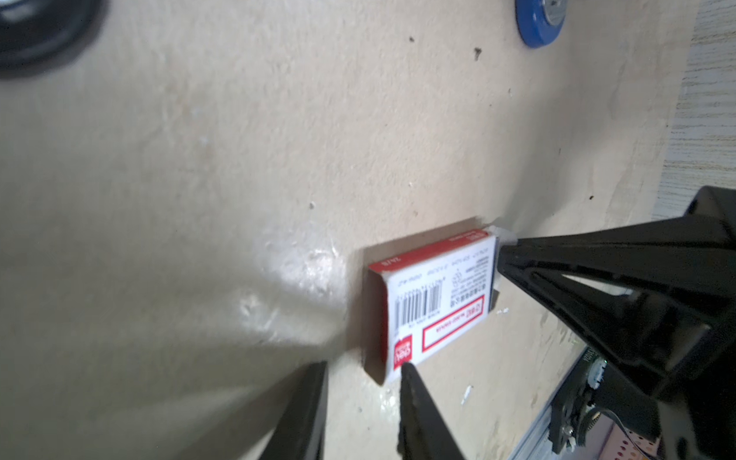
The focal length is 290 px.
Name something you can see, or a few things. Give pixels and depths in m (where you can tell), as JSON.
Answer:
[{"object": "clear tray lip", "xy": [501, 232]}, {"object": "beige table", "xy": [231, 140], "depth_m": 0.067}]

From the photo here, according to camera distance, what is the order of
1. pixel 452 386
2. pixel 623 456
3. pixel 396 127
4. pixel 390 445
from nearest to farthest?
pixel 396 127 → pixel 390 445 → pixel 452 386 → pixel 623 456

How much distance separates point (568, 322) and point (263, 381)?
14.3 centimetres

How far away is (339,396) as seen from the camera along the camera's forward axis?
0.358 ft

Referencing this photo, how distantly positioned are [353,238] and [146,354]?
59 millimetres

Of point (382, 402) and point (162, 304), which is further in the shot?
point (382, 402)

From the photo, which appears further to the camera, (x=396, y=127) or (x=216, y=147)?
(x=396, y=127)

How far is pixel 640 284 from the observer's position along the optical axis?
11.9 centimetres

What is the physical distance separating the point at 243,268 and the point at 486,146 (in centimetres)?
11.3

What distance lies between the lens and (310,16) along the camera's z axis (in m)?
0.071

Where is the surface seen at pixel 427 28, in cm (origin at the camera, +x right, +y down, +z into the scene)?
(2.0, -6.4, 9.6)

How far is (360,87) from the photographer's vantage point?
0.278 ft

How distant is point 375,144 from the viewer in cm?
9.3

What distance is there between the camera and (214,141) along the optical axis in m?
0.065

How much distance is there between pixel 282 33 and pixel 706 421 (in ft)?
0.613

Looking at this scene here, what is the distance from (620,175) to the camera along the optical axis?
301 mm

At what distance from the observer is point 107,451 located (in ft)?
0.216

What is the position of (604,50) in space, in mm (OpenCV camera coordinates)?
(166, -118, 202)
